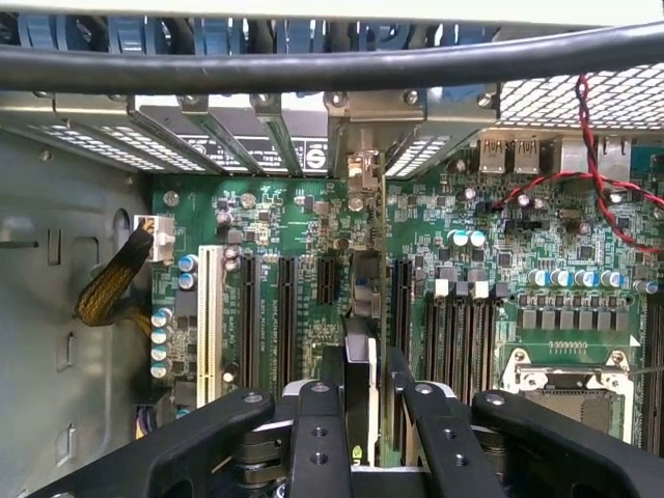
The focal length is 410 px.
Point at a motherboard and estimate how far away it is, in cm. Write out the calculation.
Location: (522, 298)
Endpoints: (153, 278), (652, 311)
Size in the image = sqrt((652 - 153)**2 + (311 - 278)**2) = 500 px
Physical size ~ 27.7 cm
Depth = focal length * physical size / size in the image = 410 * 27.7 / 500 = 22.7 cm
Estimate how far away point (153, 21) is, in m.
0.095
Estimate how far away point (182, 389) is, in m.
0.219
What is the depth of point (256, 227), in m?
0.223
